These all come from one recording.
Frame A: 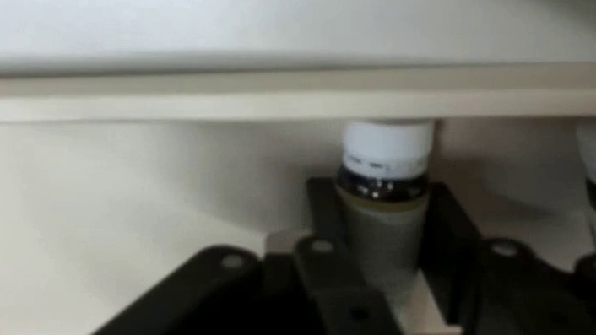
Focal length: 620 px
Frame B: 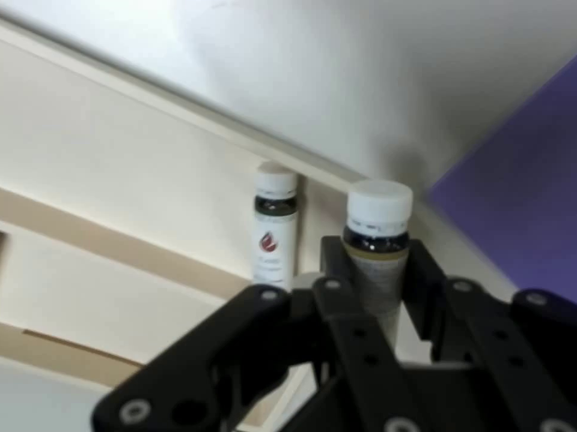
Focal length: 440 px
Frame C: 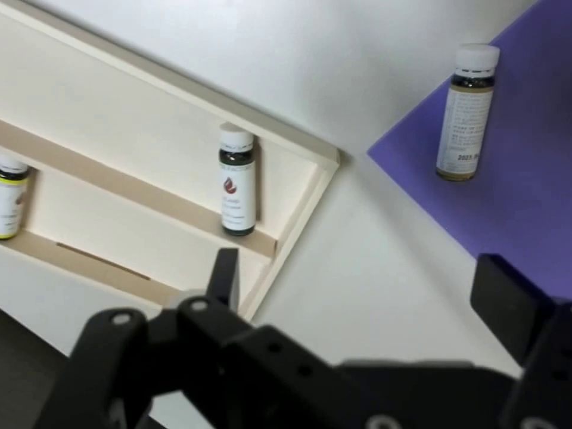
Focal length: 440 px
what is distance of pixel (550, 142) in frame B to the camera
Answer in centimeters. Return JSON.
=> {"answer_cm": 24.0}
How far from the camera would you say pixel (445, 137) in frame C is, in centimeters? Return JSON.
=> {"answer_cm": 27.7}
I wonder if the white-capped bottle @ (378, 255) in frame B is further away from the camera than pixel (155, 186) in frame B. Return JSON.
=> {"answer": false}
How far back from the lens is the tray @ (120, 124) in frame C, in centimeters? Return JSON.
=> {"answer_cm": 29.5}
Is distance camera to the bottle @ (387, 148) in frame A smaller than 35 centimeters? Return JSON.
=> {"answer": true}
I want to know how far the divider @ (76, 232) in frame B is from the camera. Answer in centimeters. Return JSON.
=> {"answer_cm": 23.7}
